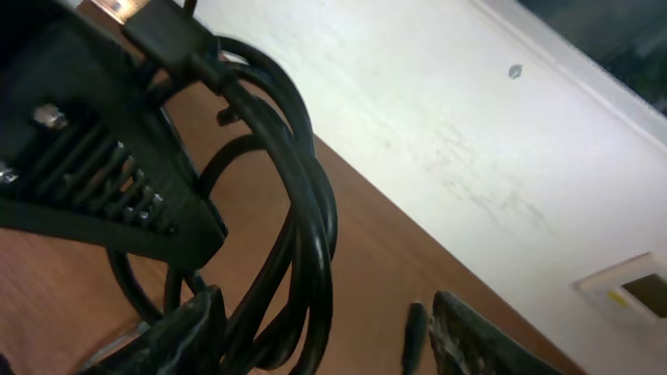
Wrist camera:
the spot at pixel (502, 318) depth estimate ... 26.1 inches
larger camera distance the spot at pixel (617, 54) or the spot at pixel (25, 114) ... the spot at pixel (617, 54)
farthest of the spot at pixel (584, 281) and the spot at pixel (295, 190) ... the spot at pixel (584, 281)
depth to the spot at pixel (417, 114) ... 23.4 inches
the spot at pixel (411, 93) depth (from camera) ... 22.9 inches
measured distance the spot at pixel (411, 93) to the spot at pixel (502, 318) ... 18.6 inches
